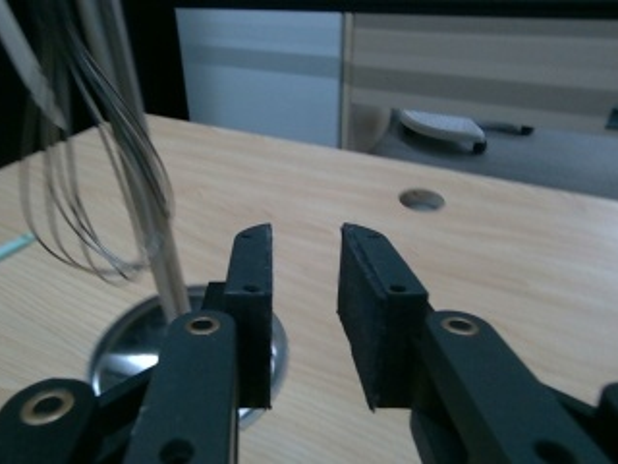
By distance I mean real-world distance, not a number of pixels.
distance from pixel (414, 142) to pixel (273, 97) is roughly 74 cm
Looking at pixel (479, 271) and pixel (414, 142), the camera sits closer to pixel (479, 271).
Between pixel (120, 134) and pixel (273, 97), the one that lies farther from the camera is pixel (273, 97).
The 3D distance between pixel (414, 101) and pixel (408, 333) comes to 151 cm.
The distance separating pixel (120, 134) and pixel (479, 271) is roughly 32 cm.
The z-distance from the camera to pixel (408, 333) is 8 cm.
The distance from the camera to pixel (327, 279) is 38 cm.
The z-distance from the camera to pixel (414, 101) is 148 cm.
